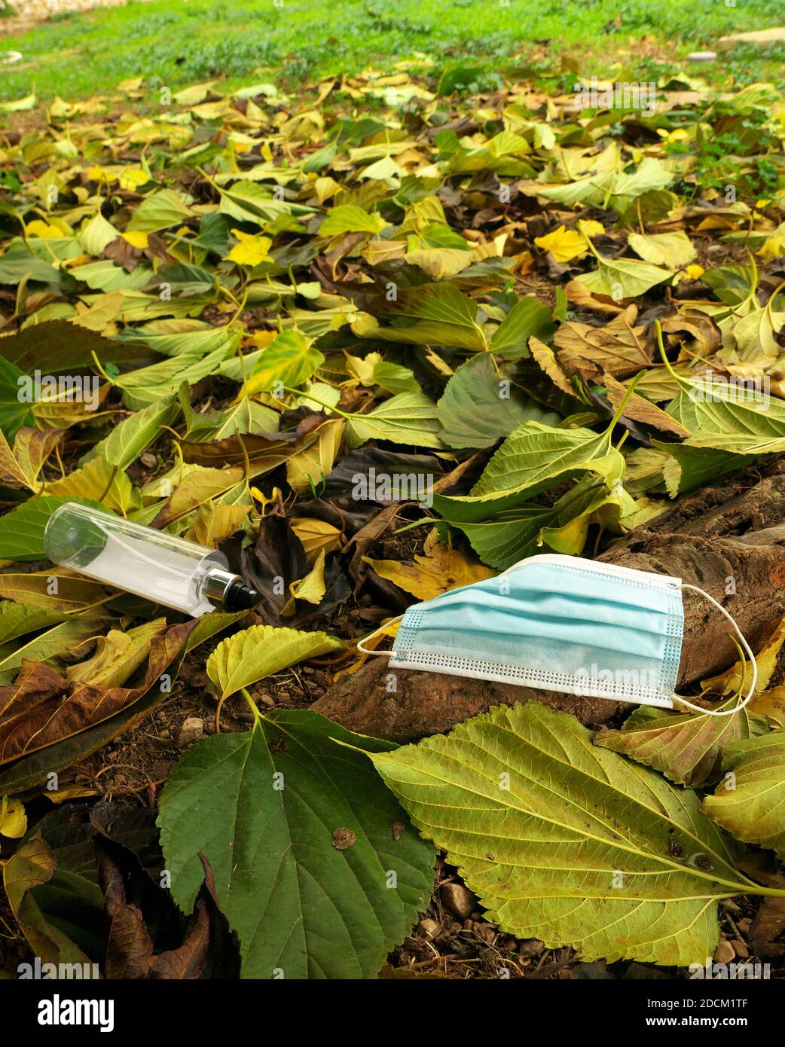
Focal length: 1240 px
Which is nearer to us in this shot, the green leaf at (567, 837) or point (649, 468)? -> The green leaf at (567, 837).
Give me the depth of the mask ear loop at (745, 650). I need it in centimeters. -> 73.8 cm.
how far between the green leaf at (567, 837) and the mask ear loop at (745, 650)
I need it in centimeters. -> 16.3 cm.
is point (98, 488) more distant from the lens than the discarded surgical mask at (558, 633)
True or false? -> True.
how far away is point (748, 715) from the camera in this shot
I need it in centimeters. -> 71.5 cm.
